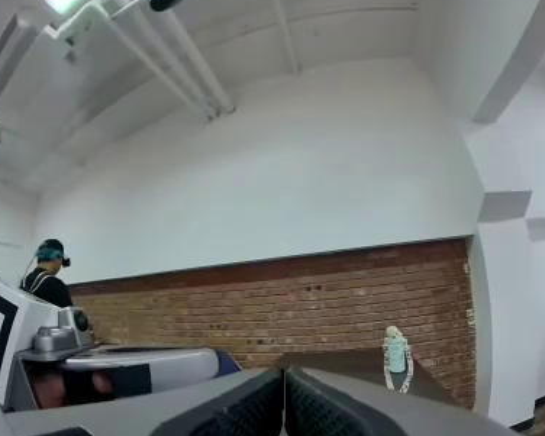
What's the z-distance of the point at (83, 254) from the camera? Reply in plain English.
Its depth is about 2.27m.
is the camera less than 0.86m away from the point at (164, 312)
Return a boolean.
false
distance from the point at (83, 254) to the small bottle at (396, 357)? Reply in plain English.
The distance is about 3.35m.
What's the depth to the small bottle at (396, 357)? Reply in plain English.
Estimated at 0.85m.
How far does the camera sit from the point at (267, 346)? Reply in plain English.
Its depth is about 1.53m.
